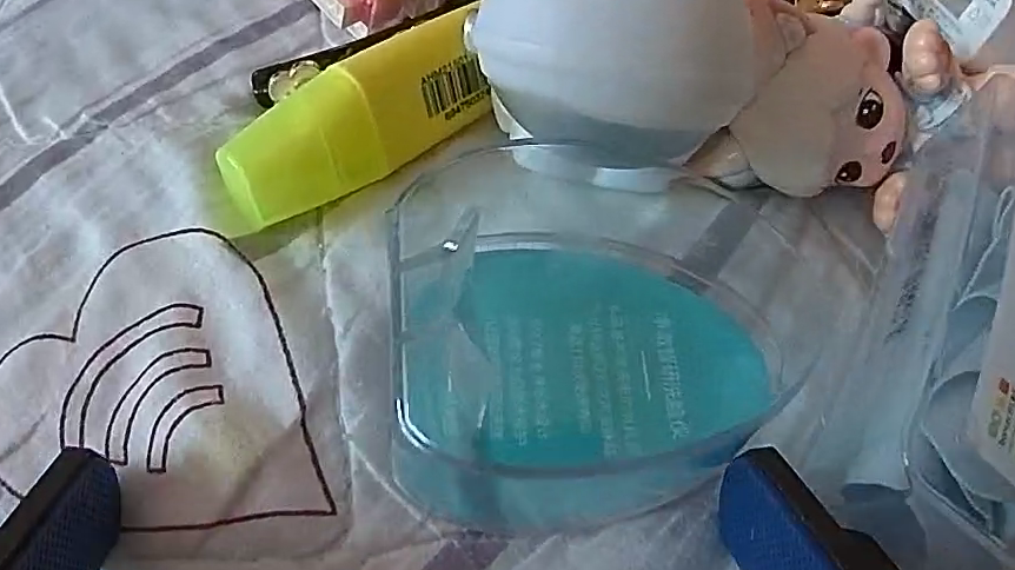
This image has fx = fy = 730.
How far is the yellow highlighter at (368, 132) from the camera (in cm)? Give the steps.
Physical size ≈ 2.4 cm
Edge pixels: (334, 65), (389, 172)
Size in pixels = sqrt((389 - 334)^2 + (172 - 65)^2) = 120 px
Depth = focal length * physical size / size in pixels = 730 * 2.4 / 120 = 14.6 cm
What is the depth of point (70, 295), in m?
0.131
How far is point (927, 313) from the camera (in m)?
0.095
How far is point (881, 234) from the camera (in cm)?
13.8
